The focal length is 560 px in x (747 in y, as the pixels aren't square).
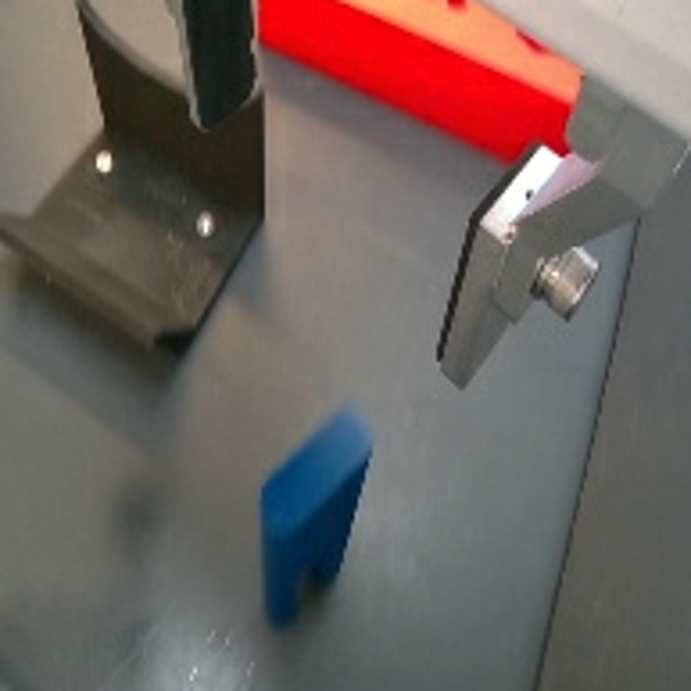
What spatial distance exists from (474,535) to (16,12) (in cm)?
42.5

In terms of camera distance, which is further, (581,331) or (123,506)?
(581,331)

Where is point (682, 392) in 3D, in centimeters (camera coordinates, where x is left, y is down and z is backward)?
(-16.2, 1.7, -28.0)

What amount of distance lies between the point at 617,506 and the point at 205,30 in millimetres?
237

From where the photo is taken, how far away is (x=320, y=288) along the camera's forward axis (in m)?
0.327

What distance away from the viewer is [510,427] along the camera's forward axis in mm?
305

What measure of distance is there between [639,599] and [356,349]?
0.156 m

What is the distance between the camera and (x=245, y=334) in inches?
12.18

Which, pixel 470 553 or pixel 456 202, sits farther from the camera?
pixel 456 202

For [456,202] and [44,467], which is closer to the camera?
[44,467]

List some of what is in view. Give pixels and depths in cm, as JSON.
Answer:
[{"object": "fixture", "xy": [123, 198], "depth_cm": 32.9}]

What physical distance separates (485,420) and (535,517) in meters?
0.043

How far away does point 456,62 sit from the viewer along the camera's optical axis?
35.6cm

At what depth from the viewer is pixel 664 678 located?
0.220 meters

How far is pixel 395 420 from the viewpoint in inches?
11.76

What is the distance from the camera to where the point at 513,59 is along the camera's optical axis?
1.149 ft

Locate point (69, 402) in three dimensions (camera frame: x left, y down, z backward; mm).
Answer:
(143, 23, -281)

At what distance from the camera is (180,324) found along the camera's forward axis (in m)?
0.290
